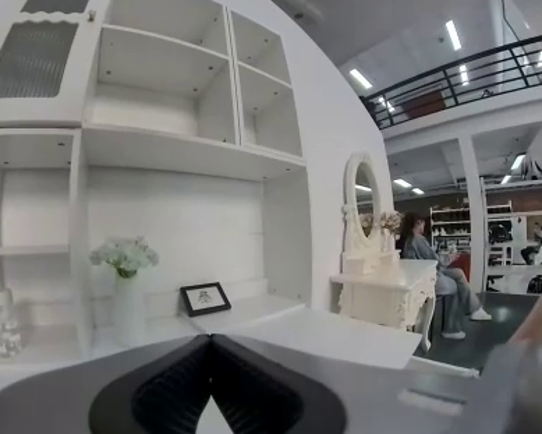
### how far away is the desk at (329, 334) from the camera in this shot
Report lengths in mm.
527 millimetres.

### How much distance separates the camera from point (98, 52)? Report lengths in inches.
14.1 inches.

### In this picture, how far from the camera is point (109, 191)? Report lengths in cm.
51.4 centimetres.

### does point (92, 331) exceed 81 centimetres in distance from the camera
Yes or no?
No.

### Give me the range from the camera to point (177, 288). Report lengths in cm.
63.3 centimetres.

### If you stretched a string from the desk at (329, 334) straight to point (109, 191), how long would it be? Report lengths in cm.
75.8 centimetres.

